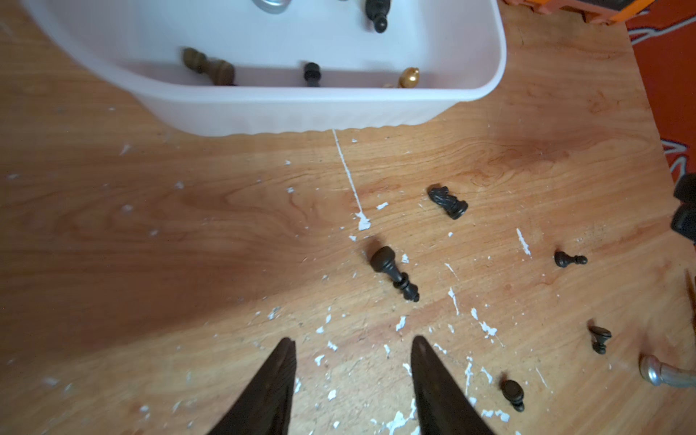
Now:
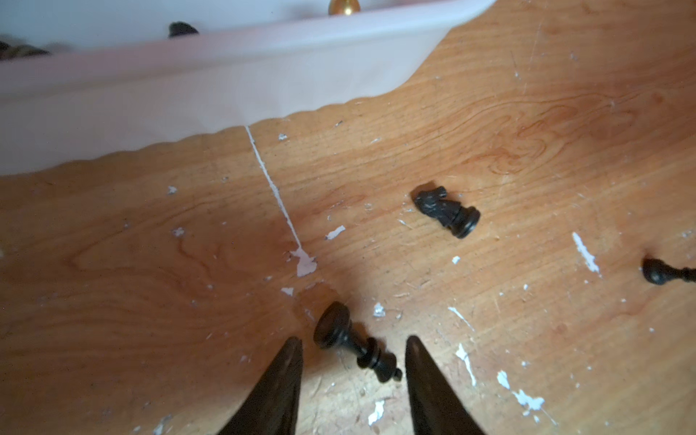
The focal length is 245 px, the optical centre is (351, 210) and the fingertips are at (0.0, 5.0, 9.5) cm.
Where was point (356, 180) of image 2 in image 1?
[395, 175]
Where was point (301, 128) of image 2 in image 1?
[365, 137]
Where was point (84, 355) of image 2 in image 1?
[228, 260]
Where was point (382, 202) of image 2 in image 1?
[410, 191]
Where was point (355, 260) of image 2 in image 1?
[392, 225]
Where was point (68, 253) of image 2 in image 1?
[223, 193]
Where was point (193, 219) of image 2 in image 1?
[299, 183]
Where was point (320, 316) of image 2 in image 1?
[371, 256]
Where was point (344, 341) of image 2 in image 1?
[389, 270]
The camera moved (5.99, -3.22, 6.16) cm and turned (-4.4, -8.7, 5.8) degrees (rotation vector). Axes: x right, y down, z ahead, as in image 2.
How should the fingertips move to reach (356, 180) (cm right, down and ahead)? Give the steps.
Match in image 1: (395, 175)
Lens distortion: small
With the camera's turn undone = (395, 175) rotated by (4.4, 8.7, -5.8) degrees = (431, 147)
Parallax in x = 431 - 356 = 75 px
Pixels from centre = 431 - 351 = 80 px
Depth = (focal length * move right - pixels from centre * move ahead) / parallax = (245 * 5.99 - 80 * 6.16) / 75 = (1467.55 - 492.8) / 75 = 974.75 / 75 = 13.0 cm
Right of the camera = (x - centre x) * depth / focal length = (356 - 351) * 13.0 / 245 = 0.3 cm
Down from the camera = (y - centre y) * depth / focal length = (180 - 210) * 13.0 / 245 = -1.6 cm
Offset = (right, down, depth) - fingertips = (0.3, -1.6, 13.0) - (0.0, 5.0, 9.5) = (0.3, -6.6, 3.5) cm
Would the fingertips close on that exact spot? no
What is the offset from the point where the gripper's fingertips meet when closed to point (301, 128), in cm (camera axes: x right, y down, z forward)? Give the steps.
Match in image 1: (365, 137)
Lens distortion: small
With the camera's turn undone = (365, 137) rotated by (4.4, 8.7, -5.8) degrees = (395, 111)
Parallax in x = 395 - 301 = 94 px
Pixels from centre = 395 - 351 = 44 px
Depth = (focal length * move right - pixels from centre * move ahead) / parallax = (245 * 5.99 - 44 * 6.16) / 94 = (1467.55 - 271.04) / 94 = 1196.51 / 94 = 12.7 cm
Right of the camera ≈ -2.7 cm
Down from the camera ≈ -4.0 cm
Offset = (right, down, depth) - fingertips = (-2.7, -4.0, 12.7) - (0.0, 5.0, 9.5) = (-2.7, -9.0, 3.2) cm
Would the fingertips close on that exact spot? no
